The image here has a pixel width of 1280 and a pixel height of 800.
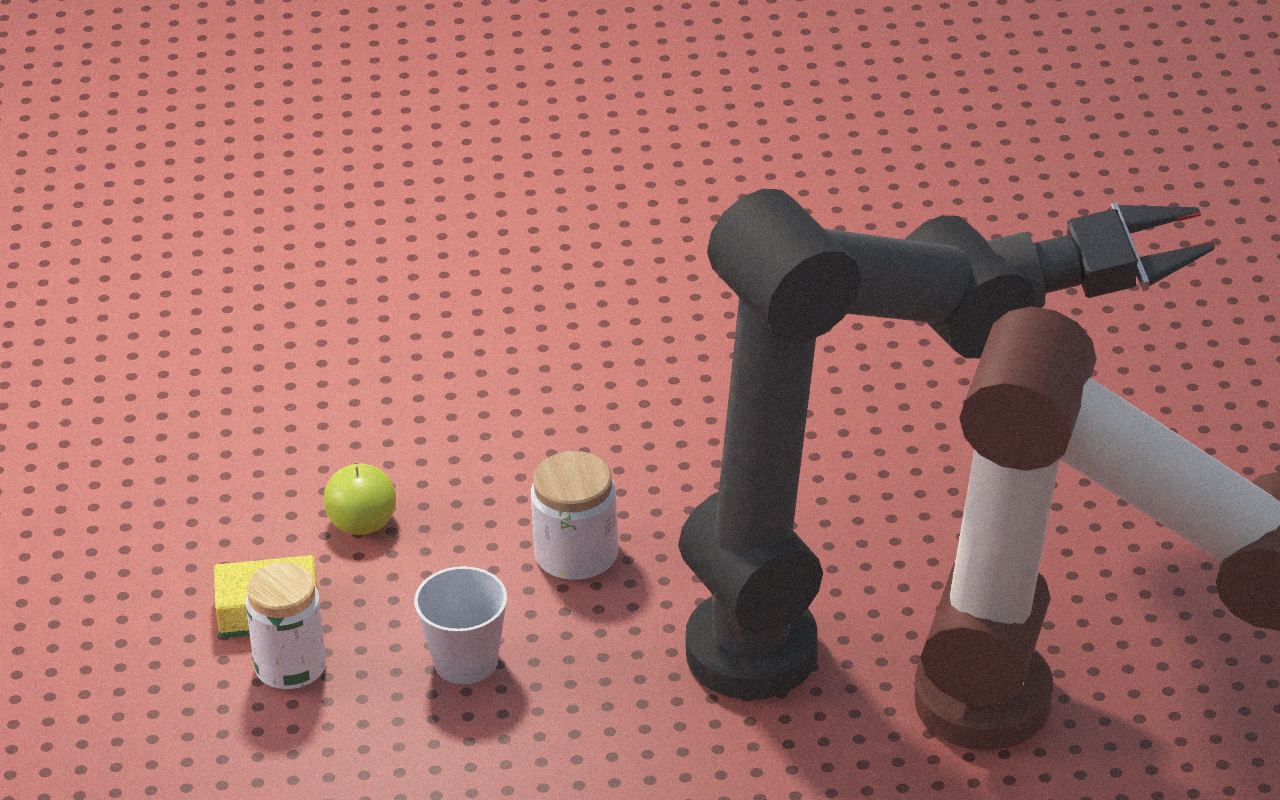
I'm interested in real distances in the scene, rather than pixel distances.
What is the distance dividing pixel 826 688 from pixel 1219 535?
0.433 meters

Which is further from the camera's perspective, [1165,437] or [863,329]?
[863,329]

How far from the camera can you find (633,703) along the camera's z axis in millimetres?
3693

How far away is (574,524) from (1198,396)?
67.9 centimetres

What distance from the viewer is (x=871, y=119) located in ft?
14.304

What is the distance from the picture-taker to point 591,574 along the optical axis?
381.2 cm

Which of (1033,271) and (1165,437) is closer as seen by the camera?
(1165,437)

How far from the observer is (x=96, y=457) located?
397.6 cm

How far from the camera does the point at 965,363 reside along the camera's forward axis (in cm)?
404.5

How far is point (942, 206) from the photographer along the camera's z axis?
166.94 inches

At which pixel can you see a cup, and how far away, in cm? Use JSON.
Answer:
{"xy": [462, 622], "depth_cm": 374.9}

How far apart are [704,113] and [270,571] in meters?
0.939

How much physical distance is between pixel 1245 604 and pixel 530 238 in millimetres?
1026

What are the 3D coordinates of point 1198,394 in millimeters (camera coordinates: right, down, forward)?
(565, -6, 3998)

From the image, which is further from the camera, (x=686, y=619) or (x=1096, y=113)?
(x=1096, y=113)

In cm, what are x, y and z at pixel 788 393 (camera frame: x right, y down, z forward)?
(13.1, -0.6, 349.2)

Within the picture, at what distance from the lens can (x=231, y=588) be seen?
3767mm

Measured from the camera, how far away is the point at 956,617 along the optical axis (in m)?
3.564
